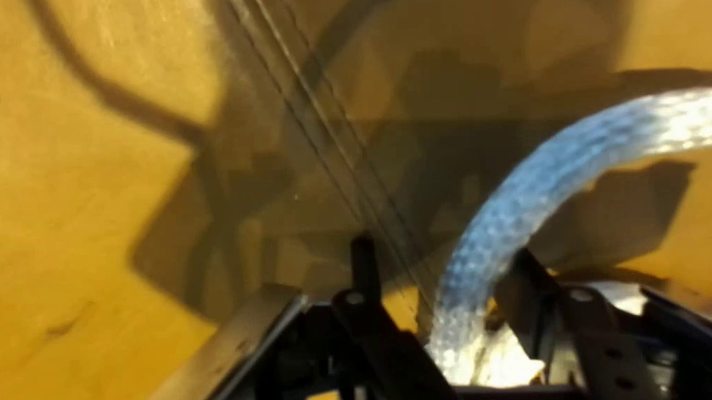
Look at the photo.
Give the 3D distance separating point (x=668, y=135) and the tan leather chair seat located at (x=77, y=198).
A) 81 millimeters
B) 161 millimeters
B) 161 millimeters
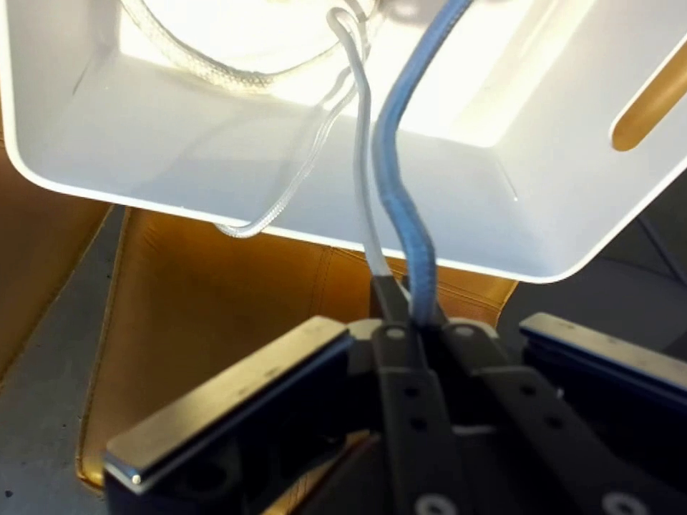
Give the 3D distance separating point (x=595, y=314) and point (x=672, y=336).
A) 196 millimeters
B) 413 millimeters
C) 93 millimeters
A) 196 millimeters
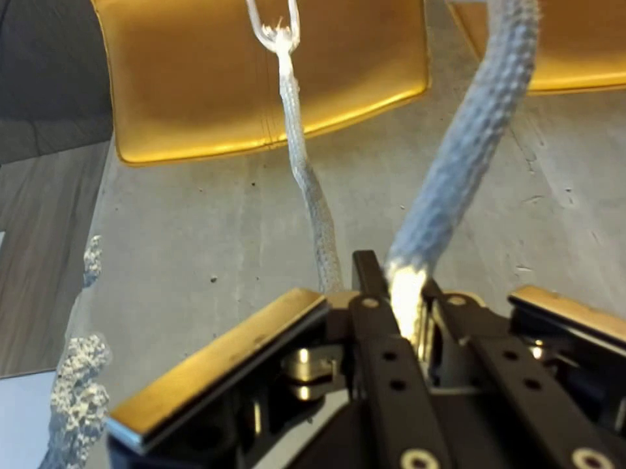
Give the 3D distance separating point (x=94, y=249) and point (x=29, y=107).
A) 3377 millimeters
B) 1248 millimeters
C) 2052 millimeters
B) 1248 millimeters
